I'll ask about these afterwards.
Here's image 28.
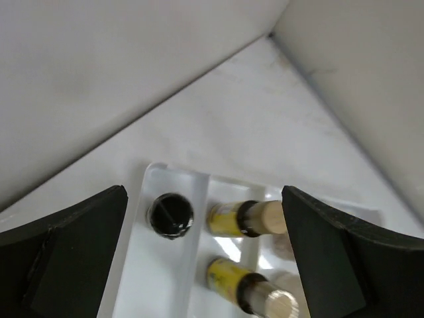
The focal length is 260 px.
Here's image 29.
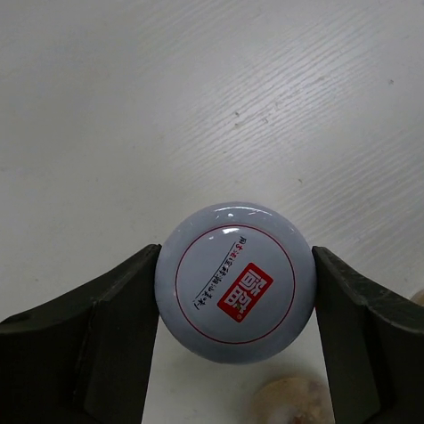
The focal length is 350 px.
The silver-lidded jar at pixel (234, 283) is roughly 6cm across.
